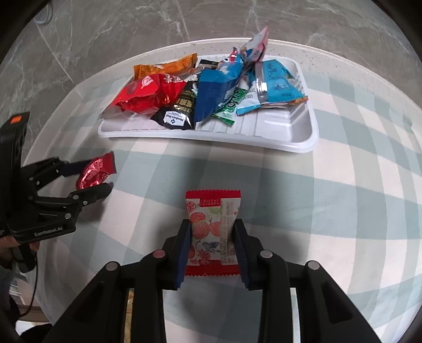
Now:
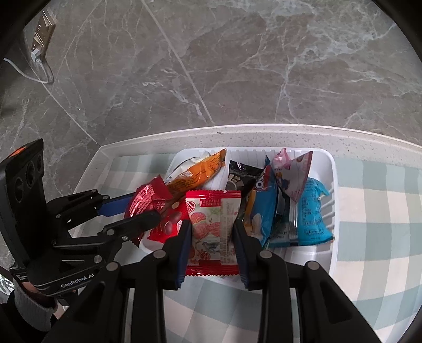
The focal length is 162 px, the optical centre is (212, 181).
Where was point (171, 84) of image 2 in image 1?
[160, 6]
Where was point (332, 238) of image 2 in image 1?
[306, 98]
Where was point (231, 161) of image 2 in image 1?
[202, 60]
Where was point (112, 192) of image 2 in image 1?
[80, 117]
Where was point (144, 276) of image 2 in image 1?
on the gripper
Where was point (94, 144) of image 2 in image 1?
[70, 83]
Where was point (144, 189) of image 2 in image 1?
moved
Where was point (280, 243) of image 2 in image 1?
[249, 105]
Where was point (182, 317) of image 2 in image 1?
[127, 214]
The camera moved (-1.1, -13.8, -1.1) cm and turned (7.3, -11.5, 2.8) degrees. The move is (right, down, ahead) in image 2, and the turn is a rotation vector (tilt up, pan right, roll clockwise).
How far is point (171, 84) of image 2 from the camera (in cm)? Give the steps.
Same point in image 1: (160, 6)
Lens distortion: too large to triangulate
Depth by eye ≈ 20.5 cm
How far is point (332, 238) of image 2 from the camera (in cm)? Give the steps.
Same point in image 1: (306, 98)
Lens distortion: too large to triangulate
Depth by eye ≈ 13.2 cm
